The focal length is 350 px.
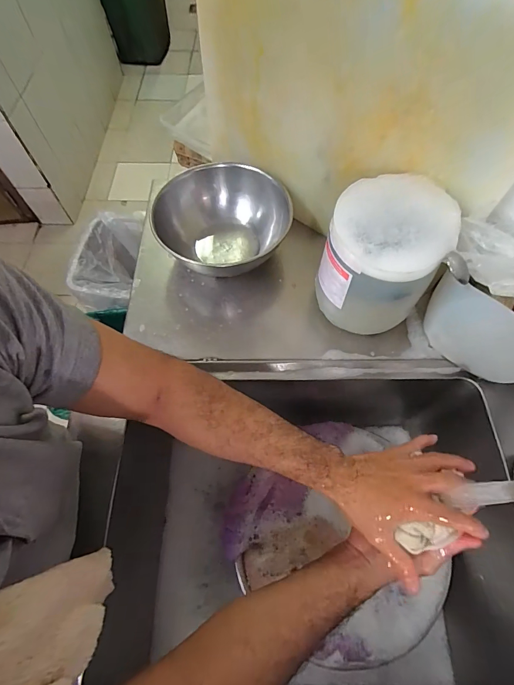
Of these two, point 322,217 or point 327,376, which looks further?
point 322,217

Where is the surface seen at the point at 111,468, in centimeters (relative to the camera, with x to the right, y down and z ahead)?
(-20.4, 17.7, 49.3)

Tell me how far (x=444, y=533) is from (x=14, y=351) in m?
0.403

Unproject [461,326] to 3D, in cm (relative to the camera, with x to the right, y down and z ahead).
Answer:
(27.5, -2.2, 47.2)

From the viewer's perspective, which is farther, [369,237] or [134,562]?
[134,562]

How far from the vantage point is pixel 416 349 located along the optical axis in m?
0.535

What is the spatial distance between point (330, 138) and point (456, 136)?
0.518 feet

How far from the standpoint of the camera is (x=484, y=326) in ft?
1.464

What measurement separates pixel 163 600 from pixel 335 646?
0.302 m

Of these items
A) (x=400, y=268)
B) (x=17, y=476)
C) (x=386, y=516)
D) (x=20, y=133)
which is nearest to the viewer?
(x=17, y=476)

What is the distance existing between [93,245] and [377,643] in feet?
3.834

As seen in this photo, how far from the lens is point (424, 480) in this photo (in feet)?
1.158

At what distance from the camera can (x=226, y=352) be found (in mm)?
533

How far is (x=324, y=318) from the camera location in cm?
56.6

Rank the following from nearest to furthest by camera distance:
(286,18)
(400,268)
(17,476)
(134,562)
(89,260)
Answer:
(17,476) → (400,268) → (286,18) → (134,562) → (89,260)

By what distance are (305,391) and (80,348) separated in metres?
0.381

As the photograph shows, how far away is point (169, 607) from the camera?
0.616m

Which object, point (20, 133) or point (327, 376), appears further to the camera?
point (20, 133)

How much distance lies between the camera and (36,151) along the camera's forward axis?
62.87 inches

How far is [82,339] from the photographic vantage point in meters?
0.279

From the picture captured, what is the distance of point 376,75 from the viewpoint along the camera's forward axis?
0.394 meters

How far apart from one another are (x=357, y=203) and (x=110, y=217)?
0.897 m

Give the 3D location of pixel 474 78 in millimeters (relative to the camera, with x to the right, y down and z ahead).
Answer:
(216, -262, 349)
